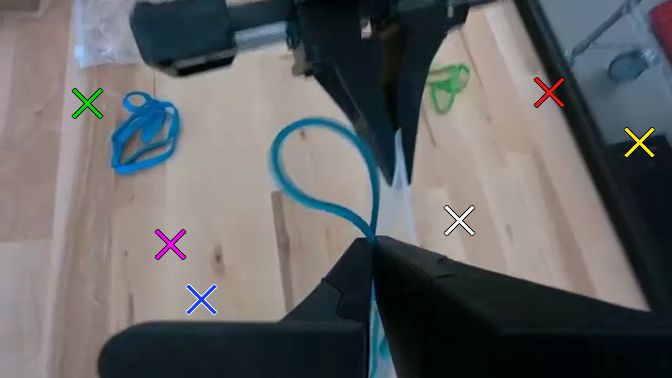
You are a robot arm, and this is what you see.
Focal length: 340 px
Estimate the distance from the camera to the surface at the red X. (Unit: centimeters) 42.4 cm
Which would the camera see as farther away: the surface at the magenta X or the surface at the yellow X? the surface at the yellow X
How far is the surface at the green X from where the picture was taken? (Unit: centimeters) 31.6 cm
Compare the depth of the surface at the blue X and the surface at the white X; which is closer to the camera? the surface at the blue X
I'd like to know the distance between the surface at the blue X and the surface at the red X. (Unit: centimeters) 45.9 cm
